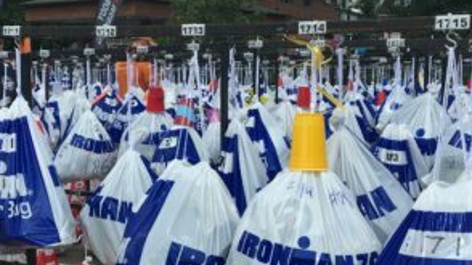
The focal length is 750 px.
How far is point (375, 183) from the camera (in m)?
2.445
